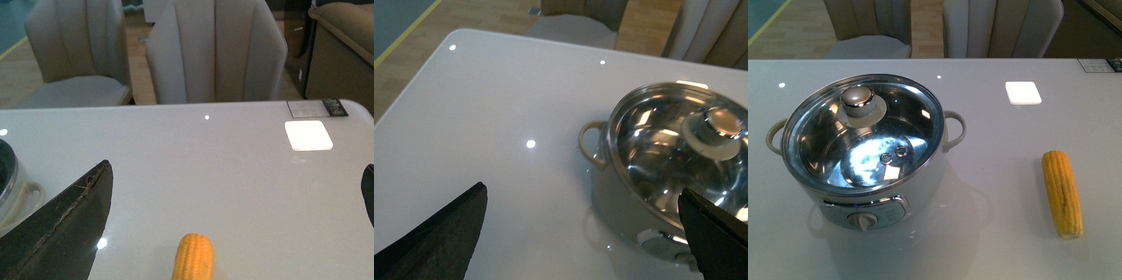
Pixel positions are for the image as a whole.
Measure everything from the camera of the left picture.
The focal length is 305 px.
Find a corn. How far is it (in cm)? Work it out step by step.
Location: (194, 260)
Endpoints: (175, 259), (214, 259)
Size in pixels = 214 - 175 = 39 px
Physical size: about 4.9 cm
Depth = focal length * physical size / size in pixels = 305 * 4.9 / 39 = 38.3 cm
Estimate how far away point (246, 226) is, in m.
0.48
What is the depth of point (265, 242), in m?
0.45
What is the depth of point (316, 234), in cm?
46.5
